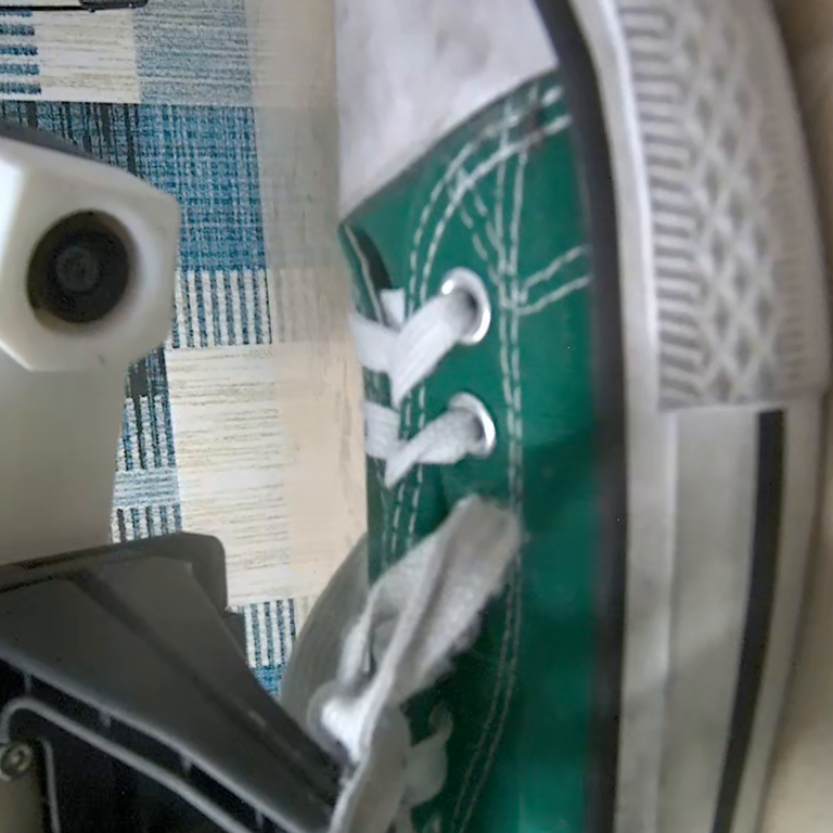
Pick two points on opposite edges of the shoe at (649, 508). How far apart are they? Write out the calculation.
Real size ≈ 6.8 cm
Edges: (369, 496), (811, 516)
Size in the image = √((811 − 369)² + (516 − 496)²) = 442 px
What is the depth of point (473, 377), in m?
0.105
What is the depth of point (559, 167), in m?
0.083
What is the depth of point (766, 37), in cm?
8.0
